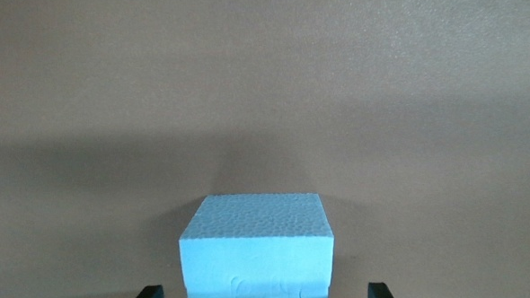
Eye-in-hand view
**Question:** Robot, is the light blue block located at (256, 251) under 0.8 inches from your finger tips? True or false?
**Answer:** false

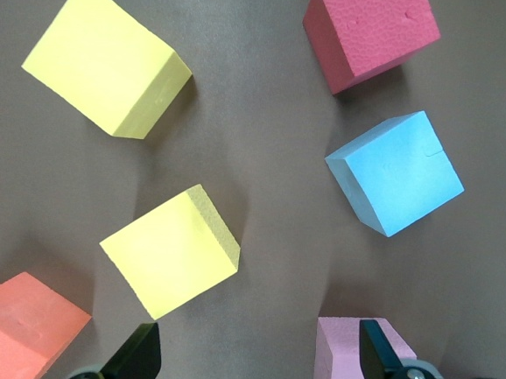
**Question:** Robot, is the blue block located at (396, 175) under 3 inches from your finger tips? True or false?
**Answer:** false

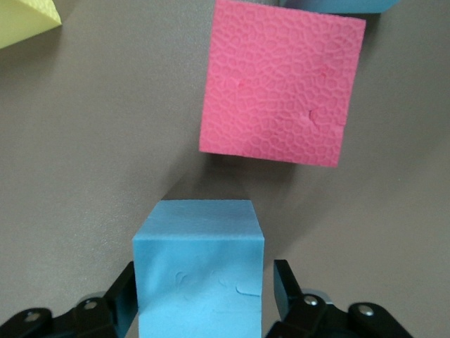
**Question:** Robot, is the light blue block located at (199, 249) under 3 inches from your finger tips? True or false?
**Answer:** true

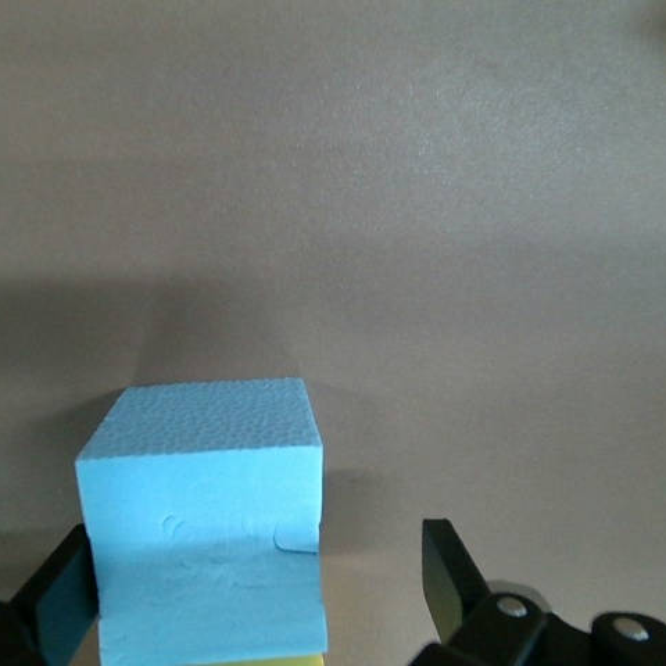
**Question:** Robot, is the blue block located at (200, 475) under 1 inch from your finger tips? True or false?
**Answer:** false

